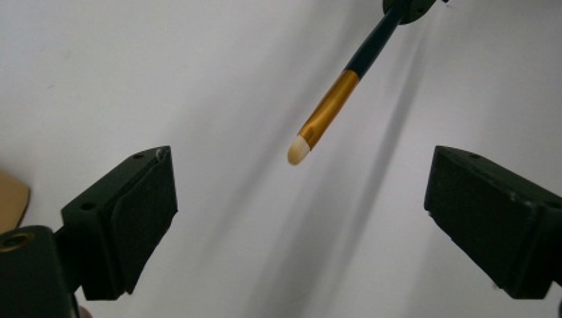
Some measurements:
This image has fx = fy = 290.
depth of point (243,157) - 18 centimetres
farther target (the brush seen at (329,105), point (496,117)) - Point (496,117)
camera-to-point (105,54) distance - 21 centimetres
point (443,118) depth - 18 centimetres
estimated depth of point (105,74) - 20 centimetres
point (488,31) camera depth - 19 centimetres
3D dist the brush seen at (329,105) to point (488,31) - 17 centimetres
